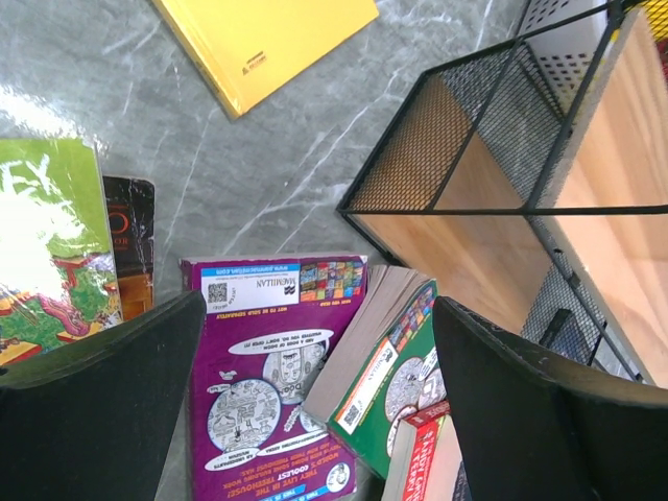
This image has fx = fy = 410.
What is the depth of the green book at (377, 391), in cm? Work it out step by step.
Physical size ~ 13.2 cm
Endpoints: (346, 445), (436, 292)
Apparent size = sqrt((436 - 346)**2 + (445 - 292)**2) = 178 px
Depth = focal length * physical size / apparent size = 410 * 13.2 / 178 = 30.4 cm
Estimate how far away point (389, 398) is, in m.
0.32
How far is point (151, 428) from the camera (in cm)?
10.8
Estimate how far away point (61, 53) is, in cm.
21.6
